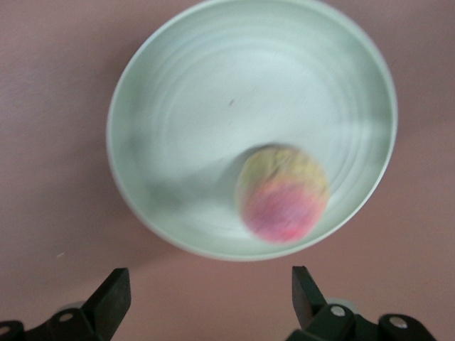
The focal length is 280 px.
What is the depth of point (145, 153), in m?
0.234
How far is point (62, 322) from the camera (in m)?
0.099
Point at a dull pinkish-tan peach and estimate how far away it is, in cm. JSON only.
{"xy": [281, 190], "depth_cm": 21.5}
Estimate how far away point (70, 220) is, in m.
0.279
